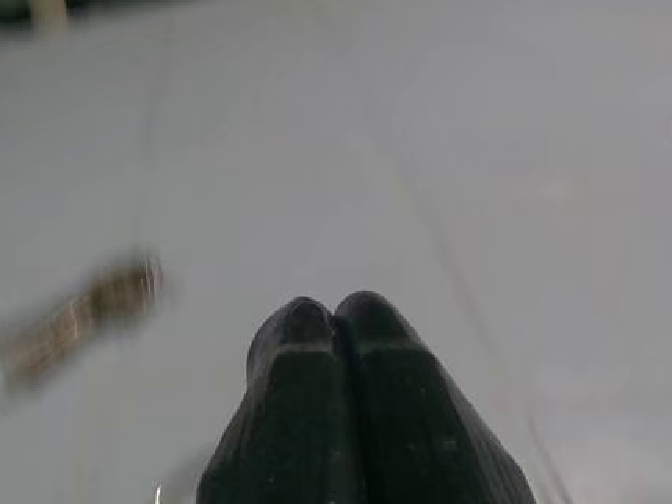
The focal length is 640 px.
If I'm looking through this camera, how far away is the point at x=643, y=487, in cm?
The camera is 15 centimeters from the point at x=643, y=487.
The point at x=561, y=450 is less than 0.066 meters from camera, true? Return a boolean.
false
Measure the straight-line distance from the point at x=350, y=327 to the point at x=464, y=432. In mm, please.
The distance is about 24 millimeters.
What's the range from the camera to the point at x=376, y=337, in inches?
I'd say 3 inches.
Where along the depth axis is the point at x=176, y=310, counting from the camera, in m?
Depth: 0.19 meters.
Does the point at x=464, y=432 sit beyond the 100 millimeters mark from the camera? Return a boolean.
false
